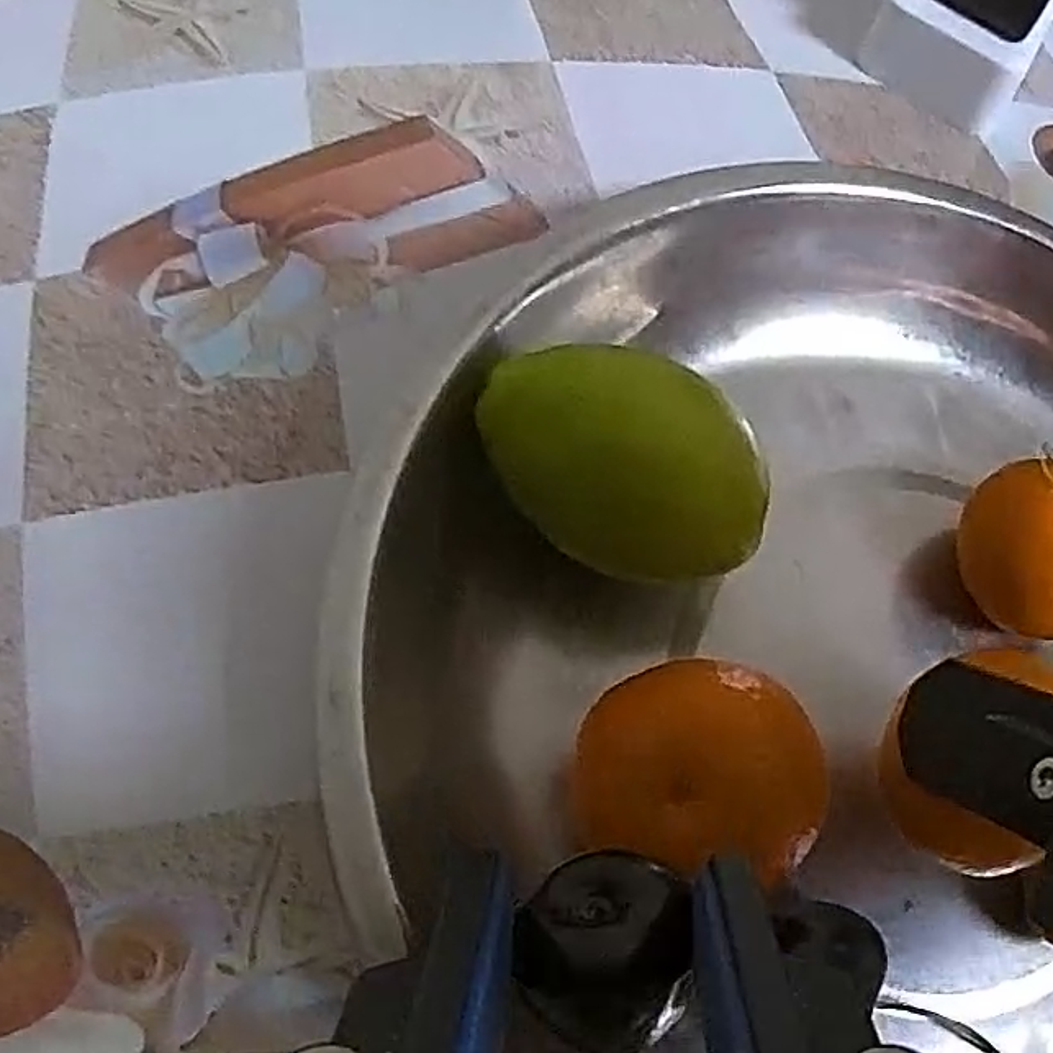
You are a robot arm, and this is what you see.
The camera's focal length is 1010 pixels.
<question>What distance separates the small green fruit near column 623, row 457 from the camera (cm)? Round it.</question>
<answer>16 centimeters.</answer>
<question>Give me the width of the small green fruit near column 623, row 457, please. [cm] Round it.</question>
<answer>5 centimeters.</answer>
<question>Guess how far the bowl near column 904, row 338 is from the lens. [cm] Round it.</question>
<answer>22 centimeters.</answer>
